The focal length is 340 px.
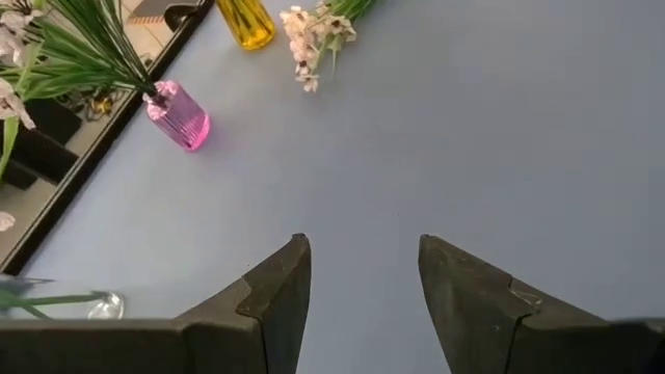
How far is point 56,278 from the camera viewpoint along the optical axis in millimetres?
415

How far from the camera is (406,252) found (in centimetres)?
28.4

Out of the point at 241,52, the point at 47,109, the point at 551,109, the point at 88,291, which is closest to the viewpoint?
the point at 551,109

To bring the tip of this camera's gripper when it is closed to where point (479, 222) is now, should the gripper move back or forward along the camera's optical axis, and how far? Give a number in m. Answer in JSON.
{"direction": "forward", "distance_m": 0.167}

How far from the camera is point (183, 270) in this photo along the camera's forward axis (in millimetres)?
354

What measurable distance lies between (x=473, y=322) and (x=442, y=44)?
39.3 cm

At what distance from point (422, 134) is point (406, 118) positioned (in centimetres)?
2.8

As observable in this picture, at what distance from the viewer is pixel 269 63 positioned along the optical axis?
1.622 ft

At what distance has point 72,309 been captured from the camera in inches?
14.40

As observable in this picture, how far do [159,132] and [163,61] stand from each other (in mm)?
177

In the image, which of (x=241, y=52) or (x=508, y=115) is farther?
(x=241, y=52)

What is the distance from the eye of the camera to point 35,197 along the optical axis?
2154 mm

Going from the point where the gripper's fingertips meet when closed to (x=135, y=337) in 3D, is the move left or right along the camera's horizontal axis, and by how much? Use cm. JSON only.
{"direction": "left", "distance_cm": 3.1}

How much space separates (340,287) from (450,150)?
0.539 ft

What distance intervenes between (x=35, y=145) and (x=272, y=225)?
1.300m

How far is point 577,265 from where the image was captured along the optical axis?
238 mm

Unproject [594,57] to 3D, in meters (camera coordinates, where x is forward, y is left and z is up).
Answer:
(0.318, -0.248, 0.127)

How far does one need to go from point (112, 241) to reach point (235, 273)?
0.198 meters

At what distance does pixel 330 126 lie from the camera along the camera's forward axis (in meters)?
0.389

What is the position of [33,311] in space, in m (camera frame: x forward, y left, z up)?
(0.299, 0.271, -0.109)

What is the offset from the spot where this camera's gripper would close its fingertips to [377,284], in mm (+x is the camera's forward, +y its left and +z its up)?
(170, -25, -59)

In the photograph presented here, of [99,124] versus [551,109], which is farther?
[99,124]

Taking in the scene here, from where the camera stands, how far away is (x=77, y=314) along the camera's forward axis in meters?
0.361

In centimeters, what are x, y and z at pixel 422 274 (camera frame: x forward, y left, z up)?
(10.3, -2.7, -2.6)

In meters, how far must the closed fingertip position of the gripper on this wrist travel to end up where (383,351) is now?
0.178

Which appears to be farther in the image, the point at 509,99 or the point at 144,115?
the point at 144,115

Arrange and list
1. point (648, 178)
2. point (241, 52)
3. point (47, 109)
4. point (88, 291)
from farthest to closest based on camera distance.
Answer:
point (47, 109) → point (241, 52) → point (88, 291) → point (648, 178)
